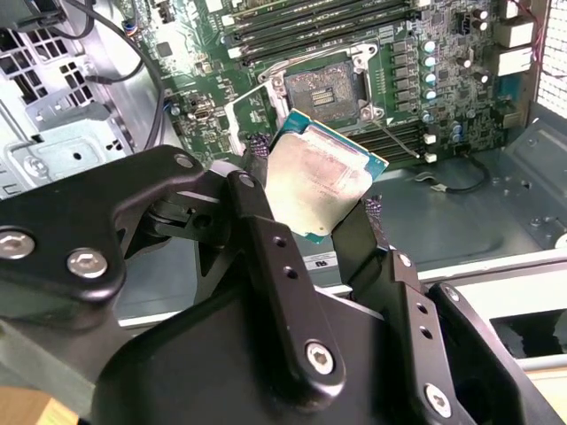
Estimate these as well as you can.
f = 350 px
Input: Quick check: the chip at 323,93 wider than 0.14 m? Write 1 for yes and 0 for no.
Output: 0
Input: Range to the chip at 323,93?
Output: 0.310 m
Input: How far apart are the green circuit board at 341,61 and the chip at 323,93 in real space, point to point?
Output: 0.030 m
